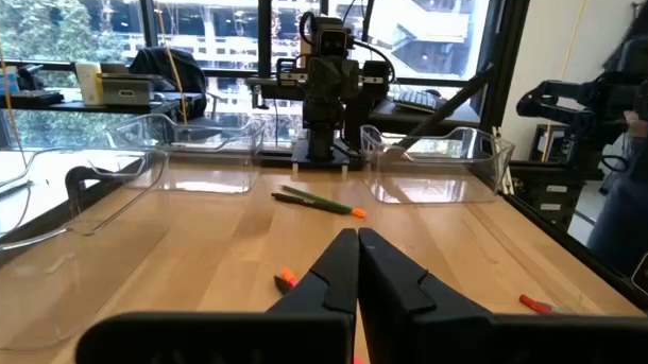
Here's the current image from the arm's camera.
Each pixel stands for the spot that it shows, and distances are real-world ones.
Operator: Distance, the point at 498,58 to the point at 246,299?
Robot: 64.5 cm
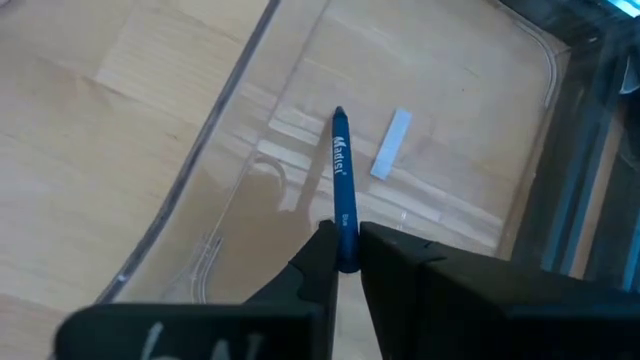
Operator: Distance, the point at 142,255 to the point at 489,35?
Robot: 22.1 cm
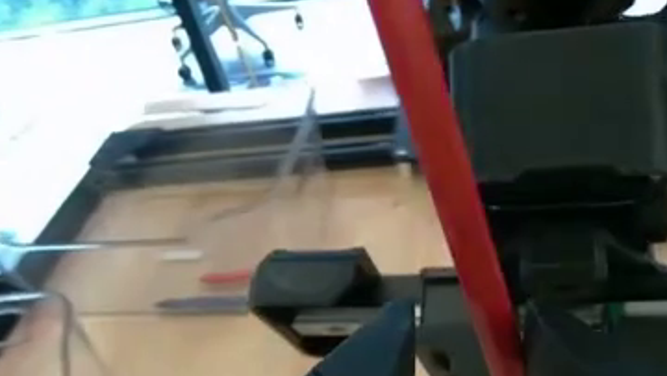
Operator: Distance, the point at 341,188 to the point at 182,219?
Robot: 15.0 cm
